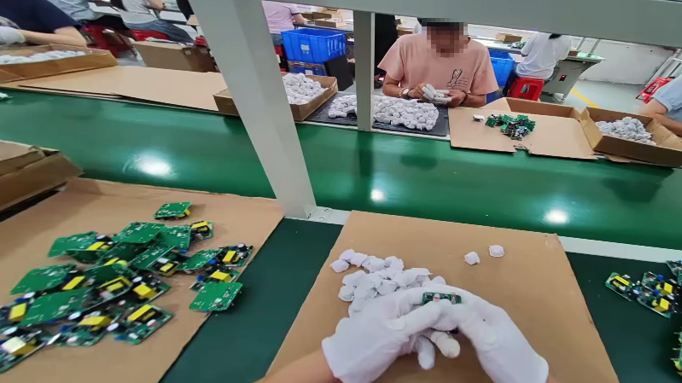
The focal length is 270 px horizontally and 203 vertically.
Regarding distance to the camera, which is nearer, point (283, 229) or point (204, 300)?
point (204, 300)

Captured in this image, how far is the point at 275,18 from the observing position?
2883 mm

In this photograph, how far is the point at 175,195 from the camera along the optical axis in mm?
604

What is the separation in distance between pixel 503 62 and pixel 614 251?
295.7cm

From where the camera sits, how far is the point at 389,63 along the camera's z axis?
3.626 feet

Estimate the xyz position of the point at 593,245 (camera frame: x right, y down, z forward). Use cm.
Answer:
(43.6, 13.2, 37.4)

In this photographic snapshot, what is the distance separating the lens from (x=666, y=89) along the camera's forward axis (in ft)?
2.285

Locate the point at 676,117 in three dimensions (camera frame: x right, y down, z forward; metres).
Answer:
(1.395, -0.406, 0.741)

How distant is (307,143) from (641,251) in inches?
36.67

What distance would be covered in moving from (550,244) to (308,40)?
3.485m

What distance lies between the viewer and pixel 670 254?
344 mm

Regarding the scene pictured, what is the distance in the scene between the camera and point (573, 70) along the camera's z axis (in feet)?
8.814

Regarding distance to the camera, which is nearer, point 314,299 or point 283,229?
point 314,299

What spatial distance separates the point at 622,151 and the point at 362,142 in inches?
32.08

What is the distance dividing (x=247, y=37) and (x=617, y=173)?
0.998 m

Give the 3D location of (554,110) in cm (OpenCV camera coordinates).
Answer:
(116.4, -59.5, 117.6)

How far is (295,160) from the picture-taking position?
40.8 centimetres

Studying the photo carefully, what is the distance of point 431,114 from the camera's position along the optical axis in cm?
78.8

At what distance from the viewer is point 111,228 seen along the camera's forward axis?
2.037 feet

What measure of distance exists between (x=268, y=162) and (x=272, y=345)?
282 millimetres
